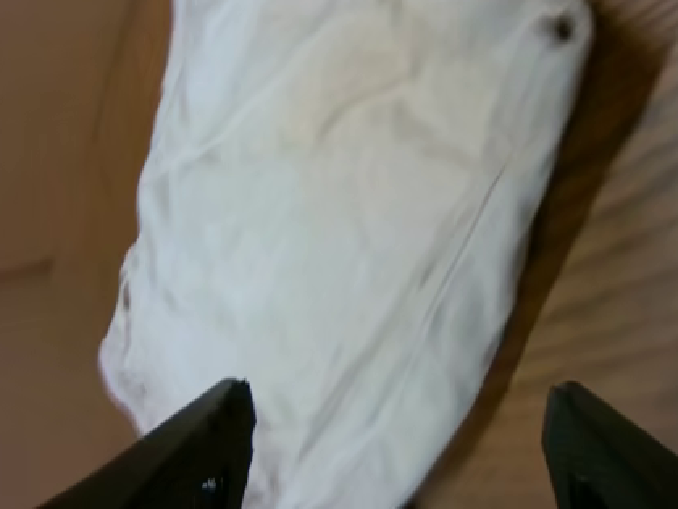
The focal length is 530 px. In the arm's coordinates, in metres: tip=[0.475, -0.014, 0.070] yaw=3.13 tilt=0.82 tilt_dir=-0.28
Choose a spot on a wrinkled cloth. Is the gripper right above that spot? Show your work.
Wrinkled cloth: pixel (378, 50)
Where the gripper would land: (596, 297)
Offset right in the image ≈ -0.087 m
Offset up in the image ≈ 0.070 m
Image right, in the arm's axes = (cos(yaw), sin(yaw)) = (cos(3.13), sin(3.13)) = (-1.000, 0.012)
Image up, in the arm's axes = (-sin(yaw), cos(yaw)) = (-0.012, -1.000)
Move = offset right * image right + offset up * image up = -0.087 * (-1.000, 0.012) + 0.070 * (-0.012, -1.000) = (0.086, -0.071) m
Target = tip + move = (0.475, -0.014) + (0.086, -0.071) = (0.561, -0.085) m
Length of the move = sqrt(0.086^2 + (-0.071)^2) = 0.112 m
Lined up (within 0.02 m)? 0.112 >= 0.02, so no
